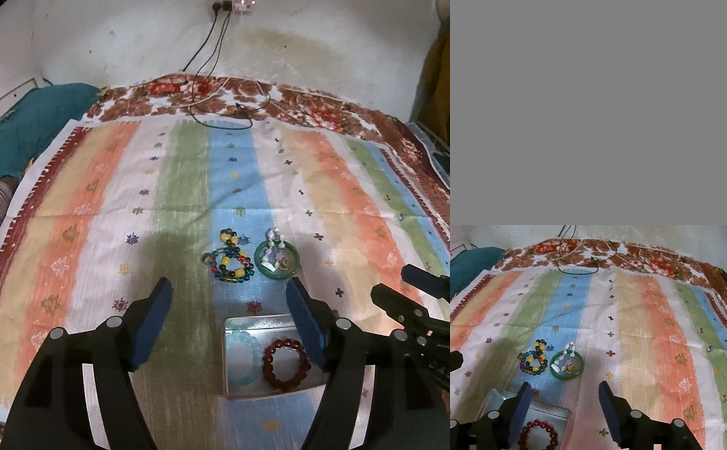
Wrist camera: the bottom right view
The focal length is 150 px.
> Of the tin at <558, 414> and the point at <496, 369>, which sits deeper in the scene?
Probably the point at <496, 369>.
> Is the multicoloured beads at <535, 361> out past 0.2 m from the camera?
yep
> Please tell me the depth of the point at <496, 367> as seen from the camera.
It's roughly 29.8 cm from the lens.
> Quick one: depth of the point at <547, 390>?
27.3 cm from the camera.
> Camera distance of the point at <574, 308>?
Roughly 44.5 cm.
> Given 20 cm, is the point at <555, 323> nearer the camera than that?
nope
